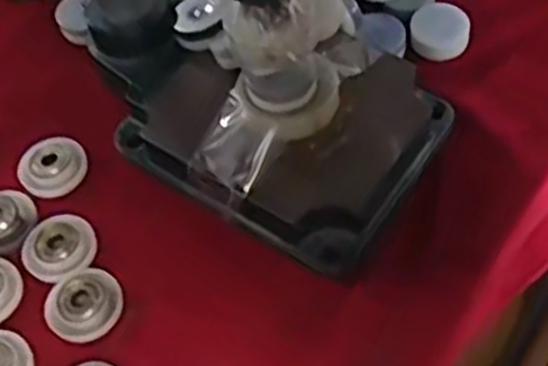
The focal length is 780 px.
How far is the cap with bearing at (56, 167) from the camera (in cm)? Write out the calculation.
Edges: (16, 169), (88, 169)
Physical size ≈ 3.7 cm
Size in the image = 88 - 16 = 72 px
Depth = focal length · physical size / size in the image = 780 · 3.7 / 72 = 40.1 cm
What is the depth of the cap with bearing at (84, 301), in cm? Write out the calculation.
Edges: (43, 305), (123, 305)
Physical size ≈ 3.7 cm
Size in the image = 123 - 43 = 80 px
Depth = focal length · physical size / size in the image = 780 · 3.7 / 80 = 36.1 cm
